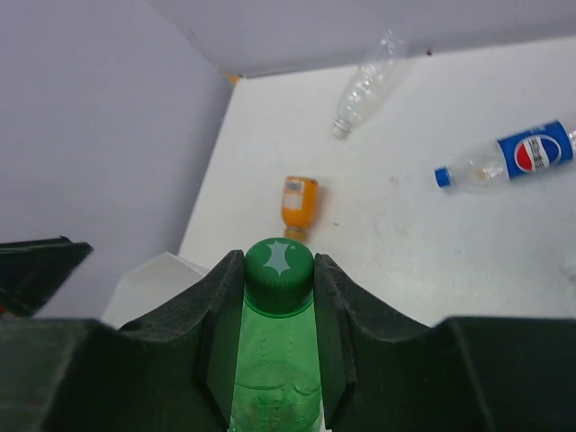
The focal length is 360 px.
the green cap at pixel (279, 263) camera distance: 0.144m
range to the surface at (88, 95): 0.689m
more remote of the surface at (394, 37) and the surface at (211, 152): the surface at (211, 152)
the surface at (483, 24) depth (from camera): 0.585m
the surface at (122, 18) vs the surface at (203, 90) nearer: the surface at (122, 18)
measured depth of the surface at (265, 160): 0.803m
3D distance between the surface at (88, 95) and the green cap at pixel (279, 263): 0.713m
